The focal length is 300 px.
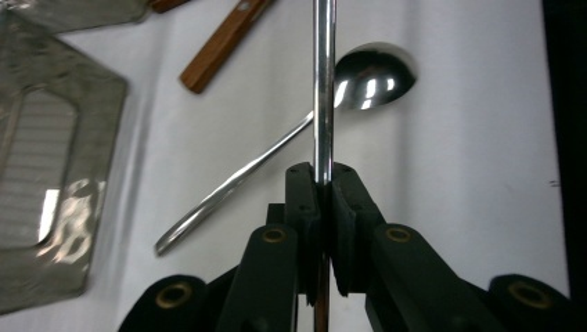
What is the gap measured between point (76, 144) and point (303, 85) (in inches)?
5.44

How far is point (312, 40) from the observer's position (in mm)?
178

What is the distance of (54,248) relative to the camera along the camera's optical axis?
167 millimetres

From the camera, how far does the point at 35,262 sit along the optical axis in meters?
0.157

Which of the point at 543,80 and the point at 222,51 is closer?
the point at 543,80

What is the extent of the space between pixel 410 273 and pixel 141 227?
0.175m

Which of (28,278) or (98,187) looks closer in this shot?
(28,278)

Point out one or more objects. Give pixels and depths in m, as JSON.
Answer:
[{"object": "slim shiny metal rod", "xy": [321, 83], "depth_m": 0.085}, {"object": "steel spoon", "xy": [374, 76], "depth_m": 0.148}]

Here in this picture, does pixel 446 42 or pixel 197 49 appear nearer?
pixel 446 42

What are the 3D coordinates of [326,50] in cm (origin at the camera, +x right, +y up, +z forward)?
(0.9, 3.2, 8.3)

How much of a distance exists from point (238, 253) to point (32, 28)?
157 mm

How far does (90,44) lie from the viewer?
234 mm

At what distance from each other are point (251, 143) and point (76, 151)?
0.339 feet

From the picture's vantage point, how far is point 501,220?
13.2 centimetres

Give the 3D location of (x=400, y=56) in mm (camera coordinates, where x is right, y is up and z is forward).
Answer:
(55, 57, 154)

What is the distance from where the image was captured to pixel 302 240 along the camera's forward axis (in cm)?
7.4

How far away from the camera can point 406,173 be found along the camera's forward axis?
5.80 inches

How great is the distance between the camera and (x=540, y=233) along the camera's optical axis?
127 mm
